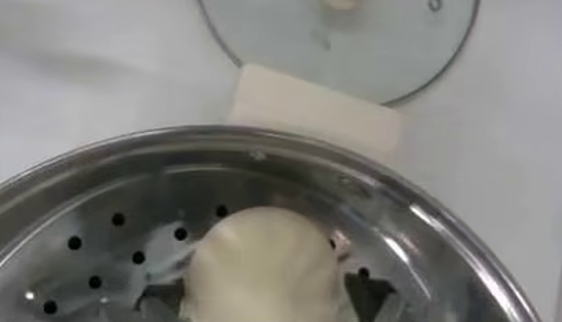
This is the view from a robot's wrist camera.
- closest to cam between the bun seen at column 263, row 273 and the surface at column 473, row 32?
(A) the bun seen at column 263, row 273
(B) the surface at column 473, row 32
- (A) the bun seen at column 263, row 273
- Given the surface at column 6, row 172 and the surface at column 307, row 186, return the one farther from the camera.
(A) the surface at column 6, row 172
(B) the surface at column 307, row 186
- (A) the surface at column 6, row 172
- What's the distance to the surface at column 317, row 52 from the camera position?
(A) 39.2 inches
(B) 25.4 inches
(C) 10.7 inches
(D) 16.5 inches
- (D) 16.5 inches
- Please estimate how far the surface at column 6, row 172 lies from the bun seen at column 263, row 273.
(A) 5.3 inches
(B) 10.2 inches
(C) 19.4 inches
(D) 37.1 inches
- (B) 10.2 inches
- Report the depth value at the surface at column 404, row 101.
(A) 8.7 inches
(B) 32.8 inches
(C) 16.9 inches
- (C) 16.9 inches
- From this vantage point, how far off is the surface at column 137, row 92?
(A) 15.2 inches
(B) 7.5 inches
- (A) 15.2 inches
- what is distance of the surface at column 557, row 142 to the camera
(A) 11.3 inches
(B) 7.2 inches
(C) 17.9 inches
- (C) 17.9 inches
